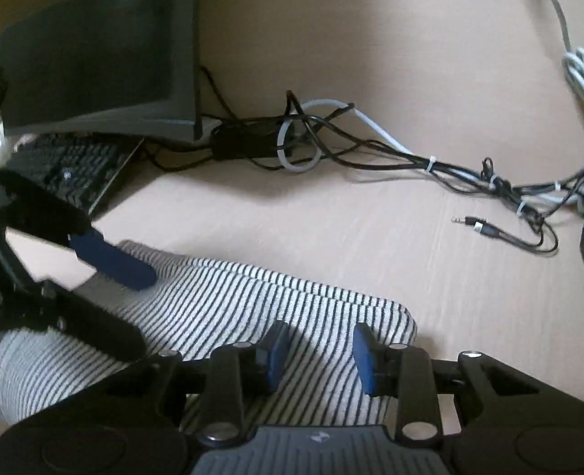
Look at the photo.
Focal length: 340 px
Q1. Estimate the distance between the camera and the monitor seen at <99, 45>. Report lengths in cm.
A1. 28.5

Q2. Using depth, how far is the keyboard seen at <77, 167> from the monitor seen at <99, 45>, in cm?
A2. 16.1

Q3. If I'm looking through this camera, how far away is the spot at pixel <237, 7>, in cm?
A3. 38.9

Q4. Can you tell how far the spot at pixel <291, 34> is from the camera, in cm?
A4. 37.6

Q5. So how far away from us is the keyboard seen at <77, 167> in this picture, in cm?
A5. 37.2

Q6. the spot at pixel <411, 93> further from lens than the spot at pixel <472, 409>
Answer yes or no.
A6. Yes.

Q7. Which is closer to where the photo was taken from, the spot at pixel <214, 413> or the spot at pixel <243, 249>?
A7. spot at pixel <214, 413>

